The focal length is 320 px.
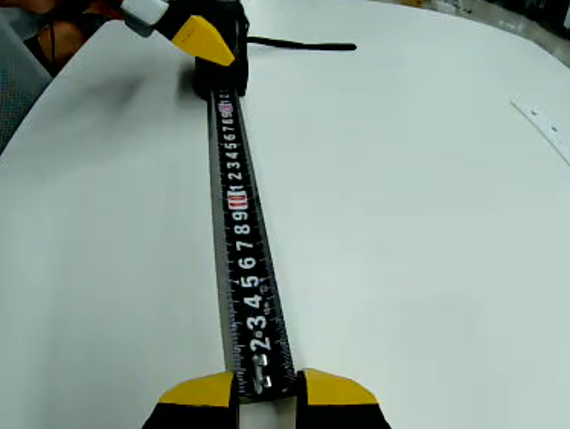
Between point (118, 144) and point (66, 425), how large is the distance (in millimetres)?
200

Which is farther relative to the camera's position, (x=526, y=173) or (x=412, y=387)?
(x=526, y=173)

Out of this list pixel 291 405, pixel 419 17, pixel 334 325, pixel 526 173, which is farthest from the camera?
pixel 419 17

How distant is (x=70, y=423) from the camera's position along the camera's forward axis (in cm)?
10.2

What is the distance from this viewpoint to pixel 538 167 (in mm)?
242

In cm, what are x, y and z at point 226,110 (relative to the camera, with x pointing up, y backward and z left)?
(8.0, -23.6, 4.5)

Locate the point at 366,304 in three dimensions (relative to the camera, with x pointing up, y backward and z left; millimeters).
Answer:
(-45, -154, -41)

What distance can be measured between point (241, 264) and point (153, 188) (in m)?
0.09

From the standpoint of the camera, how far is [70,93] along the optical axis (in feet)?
0.94

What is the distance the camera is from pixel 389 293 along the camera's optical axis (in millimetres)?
159

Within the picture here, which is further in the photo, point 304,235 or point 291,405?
point 304,235

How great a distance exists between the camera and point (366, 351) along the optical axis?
0.456 ft

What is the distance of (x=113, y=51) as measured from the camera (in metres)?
0.36

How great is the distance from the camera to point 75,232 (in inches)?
6.71

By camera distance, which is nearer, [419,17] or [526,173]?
[526,173]

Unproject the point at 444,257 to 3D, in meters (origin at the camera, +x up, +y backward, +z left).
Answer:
(-0.025, -0.174, -0.095)

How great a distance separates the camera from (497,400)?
119 millimetres

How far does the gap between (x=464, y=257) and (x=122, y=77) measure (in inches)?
14.33

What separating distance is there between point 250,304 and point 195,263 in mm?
45

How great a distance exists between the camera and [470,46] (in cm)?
45.0

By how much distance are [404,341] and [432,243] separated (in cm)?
6.5

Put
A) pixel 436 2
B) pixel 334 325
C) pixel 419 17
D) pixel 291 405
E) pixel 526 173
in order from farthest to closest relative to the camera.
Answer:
1. pixel 436 2
2. pixel 419 17
3. pixel 526 173
4. pixel 334 325
5. pixel 291 405

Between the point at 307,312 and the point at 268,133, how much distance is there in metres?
0.14
